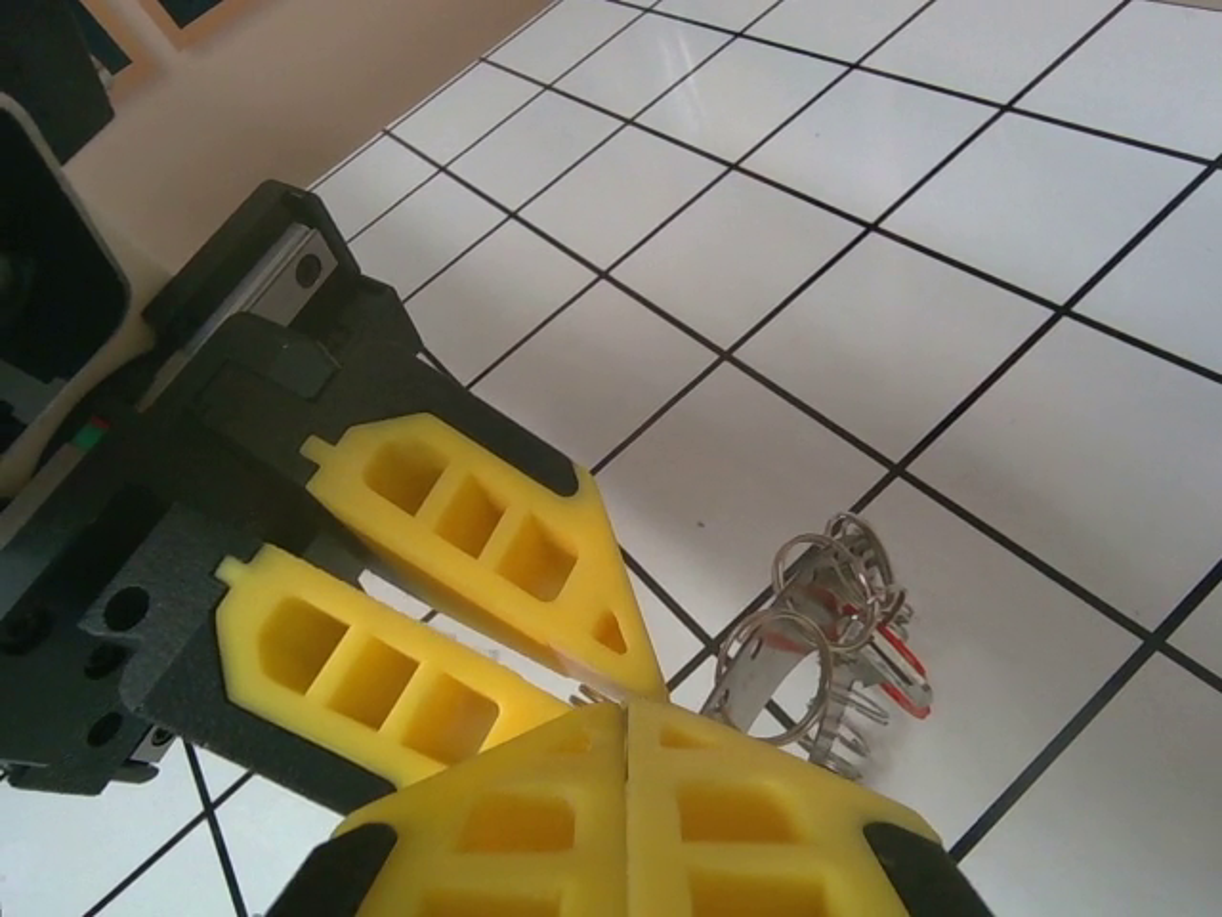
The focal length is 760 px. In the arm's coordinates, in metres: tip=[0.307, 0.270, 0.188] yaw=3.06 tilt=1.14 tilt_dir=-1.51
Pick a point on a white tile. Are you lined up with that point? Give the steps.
White tile: at (1037, 201)
Going straight down, the gripper lands: below the picture
Offset right in the picture ≈ 0.155 m
Offset up in the picture ≈ 0.275 m
Picture right, in the arm's axes = (cos(yaw), sin(yaw)) = (cos(3.06), sin(3.06)) = (-0.997, 0.082)
Picture up, in the arm's axes = (-sin(yaw), cos(yaw)) = (-0.082, -0.997)
Move = offset right * picture right + offset up * picture up = 0.155 * (-0.997, 0.082) + 0.275 * (-0.082, -0.997) = (-0.177, -0.261) m
New position = tip + move = (0.307, 0.270) + (-0.177, -0.261) = (0.130, 0.009) m
Distance to move = sqrt((-0.177)^2 + (-0.261)^2) = 0.315 m
Lined up (within 0.02 m)? 0.315 >= 0.02, so no
